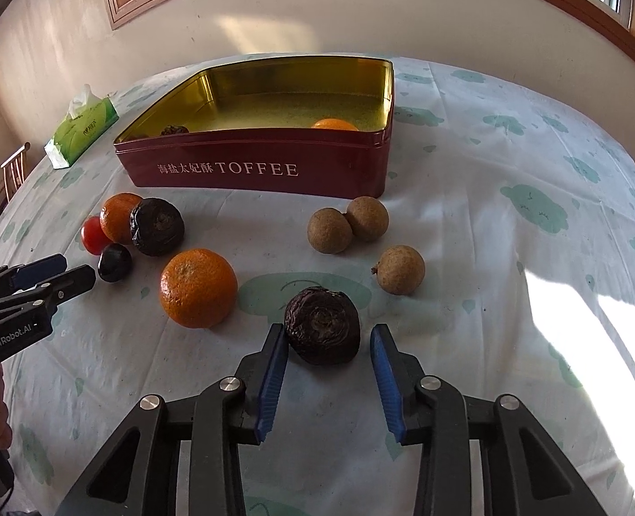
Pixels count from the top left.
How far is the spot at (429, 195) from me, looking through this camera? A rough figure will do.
Roughly 7 inches.
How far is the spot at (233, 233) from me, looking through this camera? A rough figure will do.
Roughly 7 inches.
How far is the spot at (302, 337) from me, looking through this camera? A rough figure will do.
Roughly 4 inches.
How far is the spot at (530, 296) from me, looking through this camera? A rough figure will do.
Roughly 5 inches.
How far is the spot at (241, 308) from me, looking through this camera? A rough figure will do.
Roughly 6 inches.
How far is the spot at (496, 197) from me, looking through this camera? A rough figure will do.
Roughly 7 inches.
